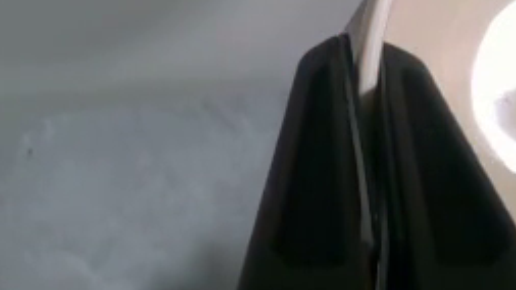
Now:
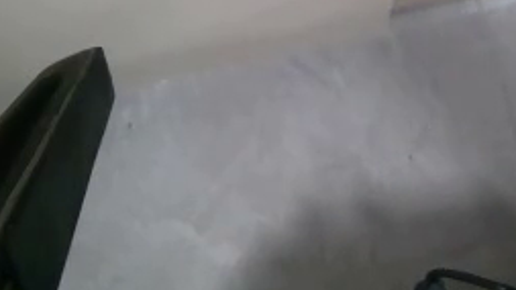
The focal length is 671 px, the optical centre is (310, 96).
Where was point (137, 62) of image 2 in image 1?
[62, 92]
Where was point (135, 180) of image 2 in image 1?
[30, 209]
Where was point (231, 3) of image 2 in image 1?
[178, 50]
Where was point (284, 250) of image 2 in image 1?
out of view
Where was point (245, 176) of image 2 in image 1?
[147, 213]
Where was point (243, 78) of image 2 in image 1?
[153, 115]
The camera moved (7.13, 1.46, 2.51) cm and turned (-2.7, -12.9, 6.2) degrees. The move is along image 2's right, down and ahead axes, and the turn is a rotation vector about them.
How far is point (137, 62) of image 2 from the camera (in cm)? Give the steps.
Same point in image 1: (62, 92)
Lens distortion: small
Without the rotation = (62, 92) rotated by (2.7, 12.9, -6.2) degrees = (222, 79)
Shift in x = 222 - 137 = 85 px
Pixels from centre = 222 - 310 = -88 px
Depth = (focal length * move right - pixels from centre * move ahead) / shift = (671 * 7.13 - (-88) * 2.51) / 85 = (4784.23 - (-220.88)) / 85 = 5005.11 / 85 = 58.9 cm
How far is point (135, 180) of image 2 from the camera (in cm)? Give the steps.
Same point in image 1: (30, 209)
Lens distortion: small
Without the rotation = (30, 209) rotated by (2.7, 12.9, -6.2) degrees = (207, 190)
Shift in x = 207 - 135 = 72 px
Pixels from centre = 207 - 310 = -103 px
Depth = (focal length * move right - pixels from centre * move ahead) / shift = (671 * 7.13 - (-103) * 2.51) / 72 = (4784.23 - (-258.53)) / 72 = 5042.76 / 72 = 70.0 cm
